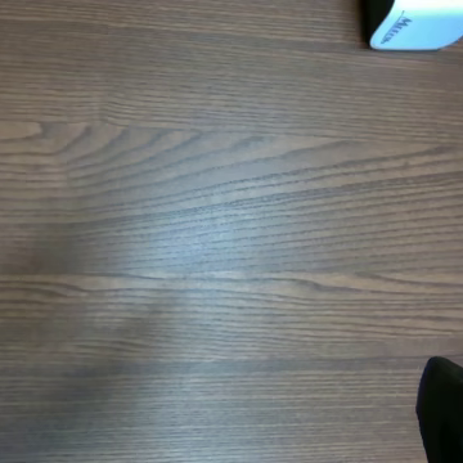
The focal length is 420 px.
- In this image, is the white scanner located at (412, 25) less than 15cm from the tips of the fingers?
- no
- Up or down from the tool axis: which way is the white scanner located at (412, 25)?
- up
